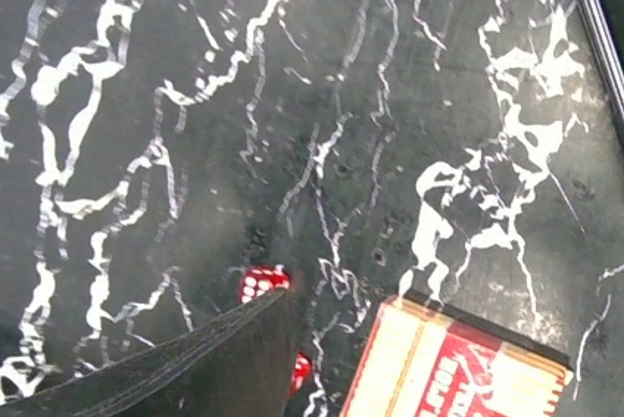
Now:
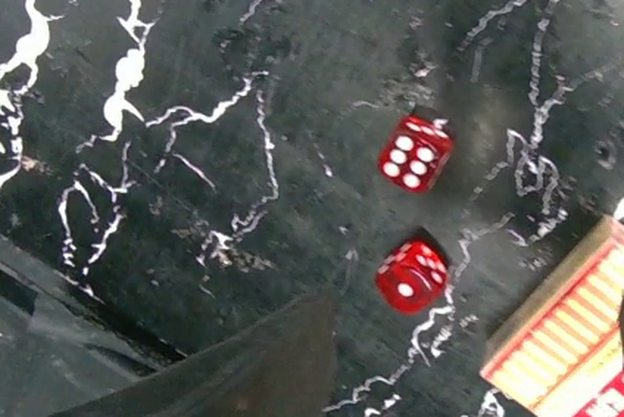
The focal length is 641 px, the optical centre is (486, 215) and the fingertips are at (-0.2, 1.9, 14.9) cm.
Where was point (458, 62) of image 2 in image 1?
[279, 228]
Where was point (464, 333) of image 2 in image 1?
[335, 407]
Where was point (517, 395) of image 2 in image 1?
out of view
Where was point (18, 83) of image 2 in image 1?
[38, 317]
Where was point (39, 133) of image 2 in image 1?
[53, 346]
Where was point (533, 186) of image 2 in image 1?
[345, 290]
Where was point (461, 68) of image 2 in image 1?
[282, 231]
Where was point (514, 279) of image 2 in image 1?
[353, 357]
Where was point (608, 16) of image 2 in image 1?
[351, 177]
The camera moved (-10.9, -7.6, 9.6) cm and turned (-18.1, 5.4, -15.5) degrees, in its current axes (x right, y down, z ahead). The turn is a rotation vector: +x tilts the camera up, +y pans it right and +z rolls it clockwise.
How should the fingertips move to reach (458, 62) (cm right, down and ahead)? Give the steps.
Match in image 1: (279, 228)
Lens distortion: small
With the camera's turn undone = (279, 228) rotated by (18.1, -5.4, 15.5) degrees = (229, -53)
Shift in x = 229 - 458 = -229 px
Pixels from centre = 229 - 486 = -257 px
Depth = (focal length * move right - pixels from centre * move ahead) / shift = (641 * (-10.9) - (-257) * 9.6) / (-229) = (-6986.9 - (-2467.2)) / (-229) = -4519.7 / (-229) = 19.7 cm
Right of the camera = (x - centre x) * depth / focal length = (458 - 486) * 19.7 / 641 = -0.9 cm
Down from the camera = (y - centre y) * depth / focal length = (62 - 215) * 19.7 / 641 = -4.7 cm
From the fingertips = (right, down, depth) - fingertips = (-0.9, -4.7, 19.7) - (-0.2, 1.9, 14.9) = (-0.7, -6.6, 4.8) cm
Between the fingers? no
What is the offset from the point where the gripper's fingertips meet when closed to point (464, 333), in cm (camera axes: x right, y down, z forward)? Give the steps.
Match in image 1: (335, 407)
Lens distortion: small
With the camera's turn undone = (335, 407) rotated by (18.1, -5.4, 15.5) degrees = (257, 149)
Shift in x = 257 - 464 = -207 px
Pixels from centre = 257 - 486 = -229 px
Depth = (focal length * move right - pixels from centre * move ahead) / shift = (641 * (-10.9) - (-229) * 9.6) / (-207) = (-6986.9 - (-2198.4)) / (-207) = -4788.5 / (-207) = 23.1 cm
Right of the camera = (x - centre x) * depth / focal length = (464 - 486) * 23.1 / 641 = -0.8 cm
Down from the camera = (y - centre y) * depth / focal length = (333 - 215) * 23.1 / 641 = 4.3 cm
From the fingertips = (right, down, depth) - fingertips = (-0.8, 4.3, 23.1) - (-0.2, 1.9, 14.9) = (-0.6, 2.4, 8.2) cm
Between the fingers? no
